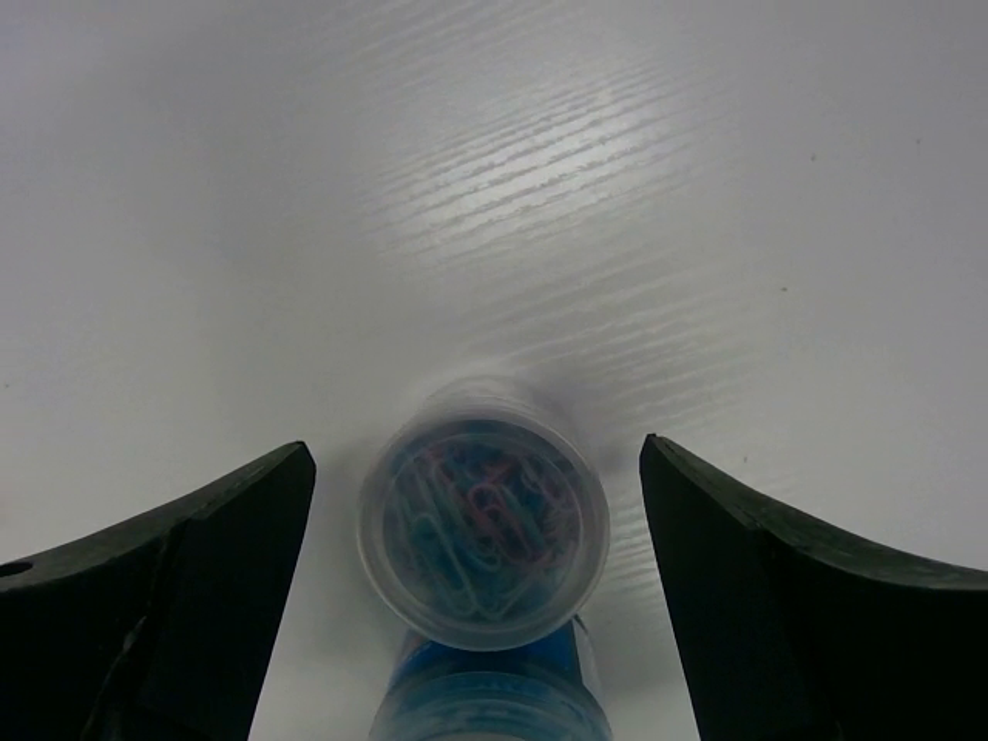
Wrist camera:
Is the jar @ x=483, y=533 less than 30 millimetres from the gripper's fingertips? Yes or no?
Yes.

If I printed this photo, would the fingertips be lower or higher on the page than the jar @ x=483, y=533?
Higher.

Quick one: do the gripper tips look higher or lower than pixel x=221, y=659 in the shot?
Higher.

